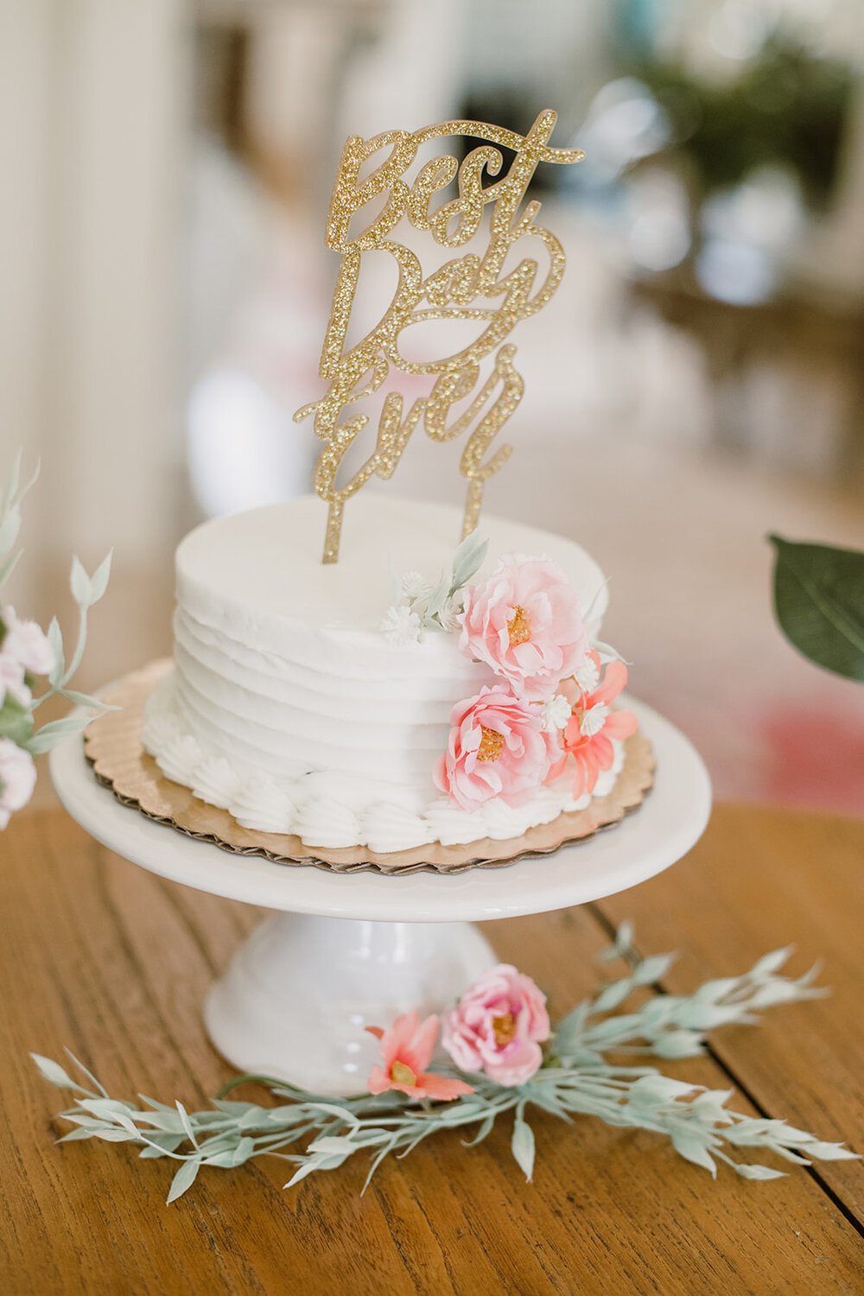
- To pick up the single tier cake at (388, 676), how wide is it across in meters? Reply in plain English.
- Looks like 0.194 meters.
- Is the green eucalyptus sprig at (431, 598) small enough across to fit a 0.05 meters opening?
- yep
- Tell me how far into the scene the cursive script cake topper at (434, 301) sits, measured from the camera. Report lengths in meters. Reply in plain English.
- 0.875 meters or so.
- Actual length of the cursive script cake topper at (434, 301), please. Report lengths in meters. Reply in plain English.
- Estimated 0.212 meters.
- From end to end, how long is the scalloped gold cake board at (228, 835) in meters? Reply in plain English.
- Roughly 0.242 meters.
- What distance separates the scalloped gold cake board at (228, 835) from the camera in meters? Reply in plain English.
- Somewhere near 0.823 meters.
